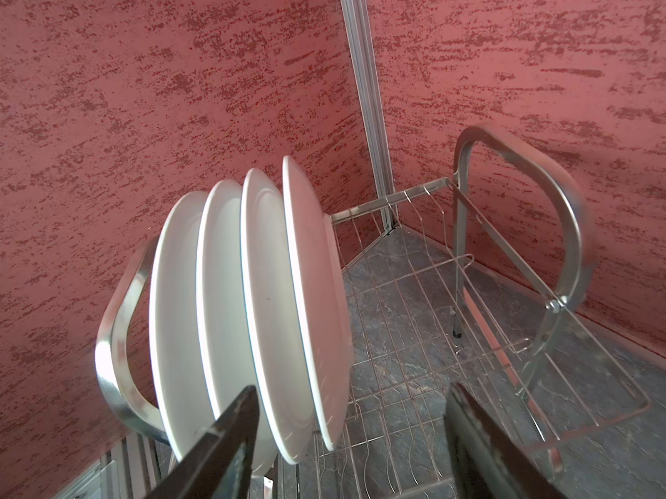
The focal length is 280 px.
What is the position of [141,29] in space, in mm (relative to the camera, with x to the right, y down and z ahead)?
(-241, -261, 363)

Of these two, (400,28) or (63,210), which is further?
(400,28)

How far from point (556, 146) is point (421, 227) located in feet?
1.269

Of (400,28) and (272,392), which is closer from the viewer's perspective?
(272,392)

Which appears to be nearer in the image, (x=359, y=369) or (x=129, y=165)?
(x=129, y=165)

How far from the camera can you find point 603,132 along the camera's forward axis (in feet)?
1.067

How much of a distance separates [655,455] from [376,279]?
494mm

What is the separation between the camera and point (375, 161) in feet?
2.260

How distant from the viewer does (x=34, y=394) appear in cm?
47.1

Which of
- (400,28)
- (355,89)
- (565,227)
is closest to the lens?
(565,227)

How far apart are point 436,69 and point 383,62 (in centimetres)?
12.3

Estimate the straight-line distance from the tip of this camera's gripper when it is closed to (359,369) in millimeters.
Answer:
485

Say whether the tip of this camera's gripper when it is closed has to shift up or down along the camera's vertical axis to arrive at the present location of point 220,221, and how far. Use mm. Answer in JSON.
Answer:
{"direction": "up", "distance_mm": 63}

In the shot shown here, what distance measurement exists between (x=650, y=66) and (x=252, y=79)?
502 mm

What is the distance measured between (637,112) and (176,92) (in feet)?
1.899

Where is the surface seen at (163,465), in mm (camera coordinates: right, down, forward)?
(-305, 367, 536)

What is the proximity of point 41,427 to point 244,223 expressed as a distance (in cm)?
63.1

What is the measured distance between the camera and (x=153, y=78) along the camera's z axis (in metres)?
0.390

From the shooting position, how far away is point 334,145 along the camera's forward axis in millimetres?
611

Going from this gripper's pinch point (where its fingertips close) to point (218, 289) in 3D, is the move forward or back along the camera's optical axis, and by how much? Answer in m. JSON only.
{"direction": "forward", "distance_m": 0.047}

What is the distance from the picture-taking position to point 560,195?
17.1cm

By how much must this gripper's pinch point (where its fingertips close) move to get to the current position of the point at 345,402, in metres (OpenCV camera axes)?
(0.003, 0.035, 0.071)

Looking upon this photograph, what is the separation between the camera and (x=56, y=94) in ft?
1.135

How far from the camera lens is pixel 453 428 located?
8.4cm

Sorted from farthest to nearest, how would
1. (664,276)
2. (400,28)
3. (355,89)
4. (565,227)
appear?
(355,89) → (400,28) → (664,276) → (565,227)

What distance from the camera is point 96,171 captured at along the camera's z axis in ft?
1.302

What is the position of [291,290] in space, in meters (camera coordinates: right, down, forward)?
(-0.021, 0.020, 0.151)
